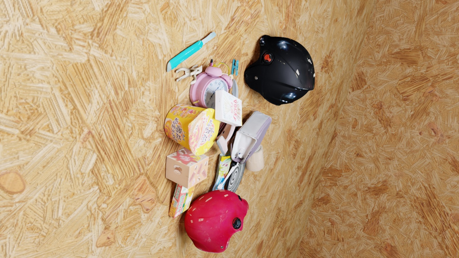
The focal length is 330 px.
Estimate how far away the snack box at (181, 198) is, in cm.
107.6
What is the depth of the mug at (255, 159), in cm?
144.8
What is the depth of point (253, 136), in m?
1.236
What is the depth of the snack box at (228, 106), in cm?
98.6
